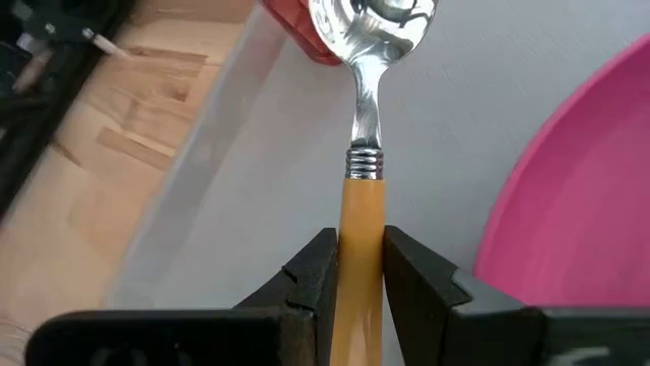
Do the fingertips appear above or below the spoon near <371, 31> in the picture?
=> below
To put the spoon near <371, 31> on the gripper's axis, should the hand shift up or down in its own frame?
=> up
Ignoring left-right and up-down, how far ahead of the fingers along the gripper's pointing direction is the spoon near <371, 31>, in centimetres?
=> 1.9
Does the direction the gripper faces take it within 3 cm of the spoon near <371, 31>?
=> no
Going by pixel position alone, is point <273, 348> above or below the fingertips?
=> below
